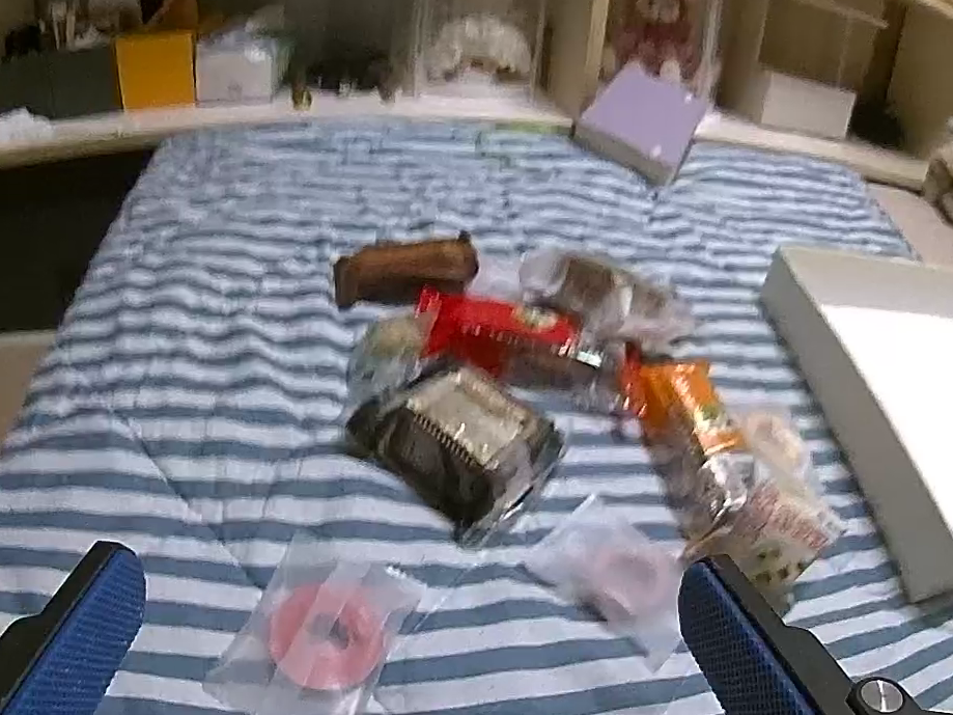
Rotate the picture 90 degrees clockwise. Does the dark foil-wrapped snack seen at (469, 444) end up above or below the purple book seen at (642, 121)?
above
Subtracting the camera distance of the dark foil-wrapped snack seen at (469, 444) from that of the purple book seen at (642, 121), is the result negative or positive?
positive
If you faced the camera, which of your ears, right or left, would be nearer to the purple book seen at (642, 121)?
left
